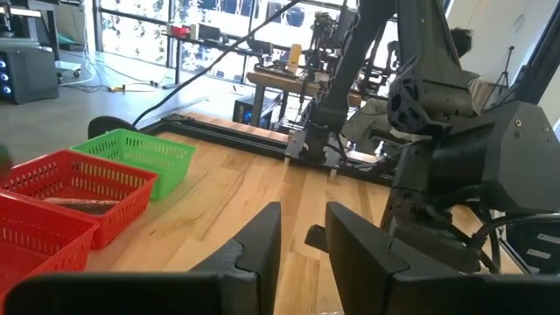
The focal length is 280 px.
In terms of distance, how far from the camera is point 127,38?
4.169 meters

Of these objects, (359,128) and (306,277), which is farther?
(359,128)

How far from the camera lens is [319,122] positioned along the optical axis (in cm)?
60.4

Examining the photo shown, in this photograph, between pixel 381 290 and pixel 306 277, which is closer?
pixel 381 290

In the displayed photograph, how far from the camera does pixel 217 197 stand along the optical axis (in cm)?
47.0

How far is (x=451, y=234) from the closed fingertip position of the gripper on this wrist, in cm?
16.4

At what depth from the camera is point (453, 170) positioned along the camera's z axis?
220 mm

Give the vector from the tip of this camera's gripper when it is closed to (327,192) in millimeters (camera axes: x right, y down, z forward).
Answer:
(80, 44, 451)

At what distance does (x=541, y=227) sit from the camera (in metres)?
0.594

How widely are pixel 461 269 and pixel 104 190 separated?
43.7 cm

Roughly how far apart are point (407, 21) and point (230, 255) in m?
0.338

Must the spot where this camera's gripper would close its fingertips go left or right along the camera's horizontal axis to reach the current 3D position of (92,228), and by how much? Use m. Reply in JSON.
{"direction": "left", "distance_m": 0.196}

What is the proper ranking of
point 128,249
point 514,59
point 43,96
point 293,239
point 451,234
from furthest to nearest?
point 514,59 > point 43,96 > point 293,239 > point 128,249 > point 451,234

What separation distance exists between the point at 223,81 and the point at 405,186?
15.277 feet

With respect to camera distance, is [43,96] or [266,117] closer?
[266,117]

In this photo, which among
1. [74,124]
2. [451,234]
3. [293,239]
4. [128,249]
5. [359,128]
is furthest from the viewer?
[74,124]

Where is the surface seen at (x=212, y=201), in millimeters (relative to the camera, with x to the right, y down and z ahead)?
(-112, 67, 457)

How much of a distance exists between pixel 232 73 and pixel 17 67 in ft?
7.728

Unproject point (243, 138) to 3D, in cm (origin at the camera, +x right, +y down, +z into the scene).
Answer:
(-9.5, -5.4, 70.7)

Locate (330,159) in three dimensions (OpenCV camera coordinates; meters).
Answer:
(0.111, -0.001, 0.653)

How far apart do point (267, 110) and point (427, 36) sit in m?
2.104

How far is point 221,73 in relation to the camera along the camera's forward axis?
4.208m

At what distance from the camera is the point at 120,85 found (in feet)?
12.311

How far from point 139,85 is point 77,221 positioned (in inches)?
165.58

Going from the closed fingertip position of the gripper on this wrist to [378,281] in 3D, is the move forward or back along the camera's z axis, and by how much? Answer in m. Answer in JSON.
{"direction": "back", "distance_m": 0.047}

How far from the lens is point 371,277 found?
0.218ft

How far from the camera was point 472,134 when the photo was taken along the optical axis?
216 millimetres
